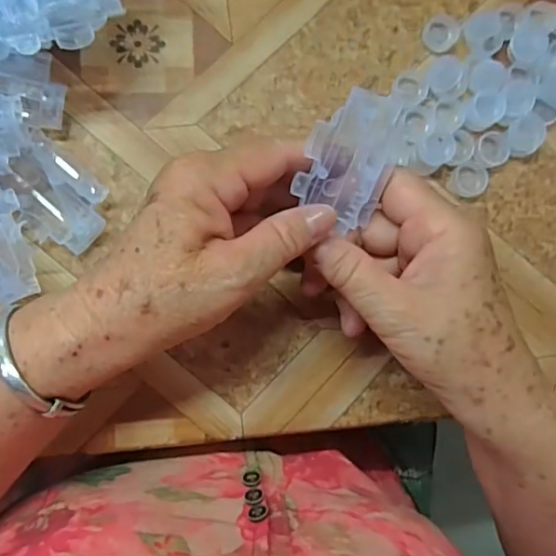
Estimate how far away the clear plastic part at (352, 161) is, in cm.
24.9
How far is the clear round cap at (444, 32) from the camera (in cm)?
32.8
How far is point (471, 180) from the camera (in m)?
0.318
